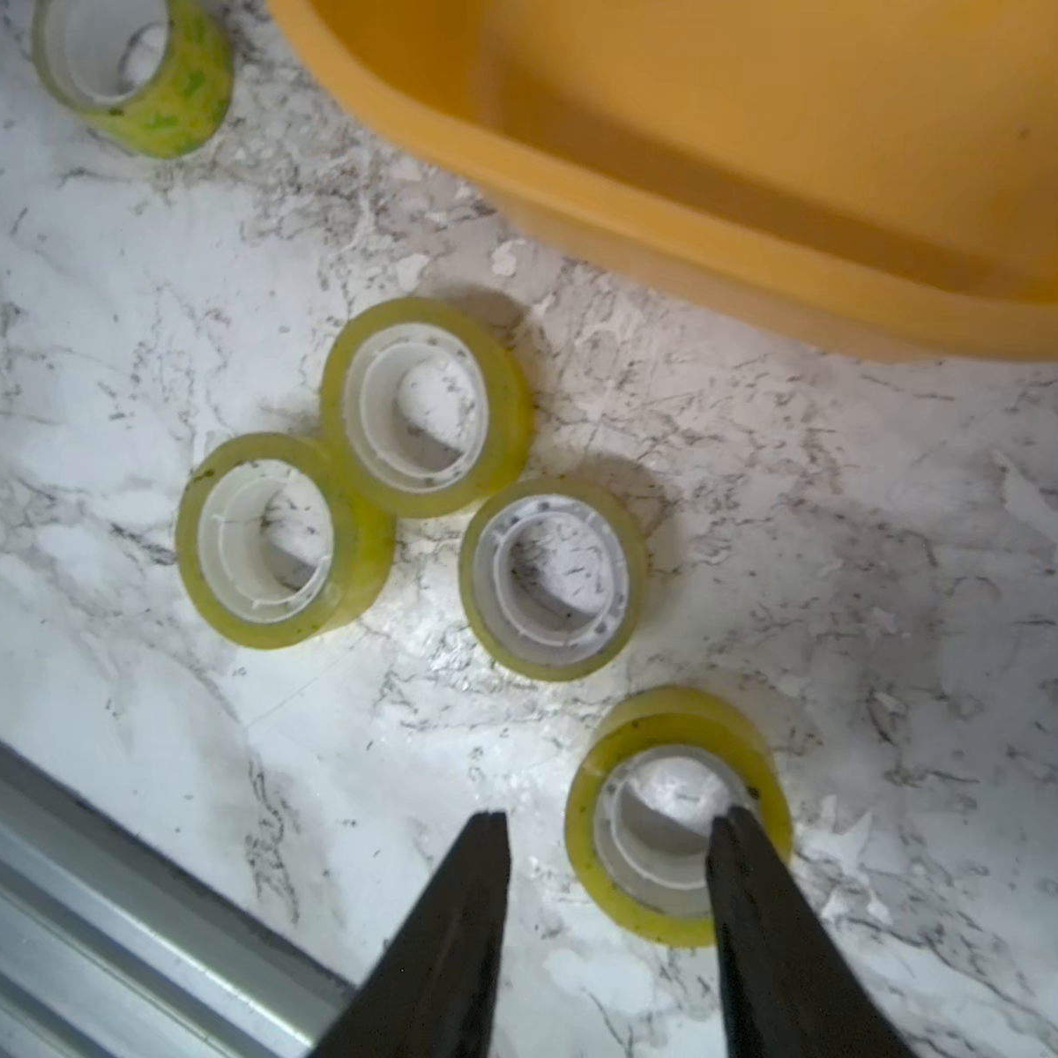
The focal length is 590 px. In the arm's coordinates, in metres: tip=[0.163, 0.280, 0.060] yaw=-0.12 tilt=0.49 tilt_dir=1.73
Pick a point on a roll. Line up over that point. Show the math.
Roll: at (269, 600)
Where the gripper would land: (638, 768)
Gap right in the picture ~ -0.092 m
Gap up in the picture ~ 0.030 m
Picture right, in the arm's axes = (cos(yaw), sin(yaw)) = (cos(-0.12), sin(-0.12)) = (0.993, -0.120)
Picture up, in the arm's axes = (-sin(yaw), cos(yaw)) = (0.120, 0.993)
Move = gap right * picture right + gap up * picture up = -0.092 * (0.993, -0.120) + 0.030 * (0.120, 0.993) = (-0.088, 0.041) m
Target = tip + move = (0.163, 0.280) + (-0.088, 0.041) = (0.075, 0.321) m
Length of the move = sqrt((-0.088)**2 + 0.041**2) = 0.097 m
Lined up to begin with (within 0.02 m)? 0.097 >= 0.02, so no
